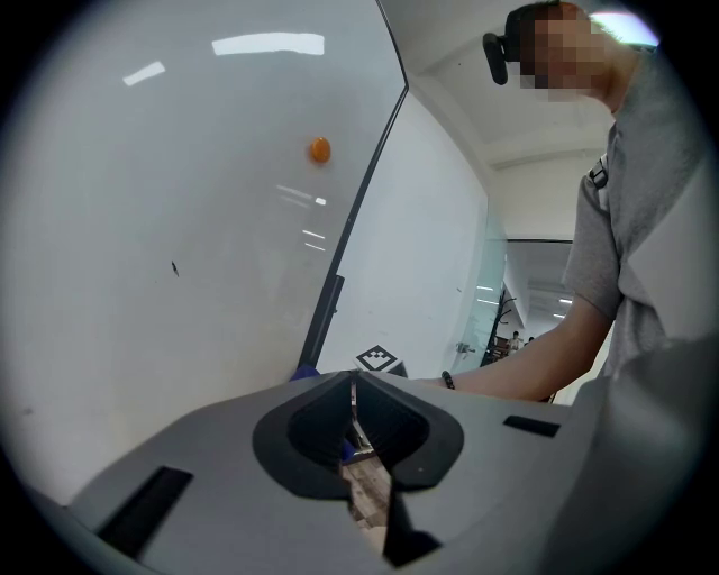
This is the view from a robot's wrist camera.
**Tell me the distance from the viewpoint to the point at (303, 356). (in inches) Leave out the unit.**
10.2

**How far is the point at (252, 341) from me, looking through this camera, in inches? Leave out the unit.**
6.8

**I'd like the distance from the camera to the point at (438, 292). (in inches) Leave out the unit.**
40.9

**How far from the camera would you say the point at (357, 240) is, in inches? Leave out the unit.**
27.6

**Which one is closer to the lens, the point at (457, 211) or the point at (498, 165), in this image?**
point at (457, 211)

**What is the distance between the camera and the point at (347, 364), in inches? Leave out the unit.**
29.3

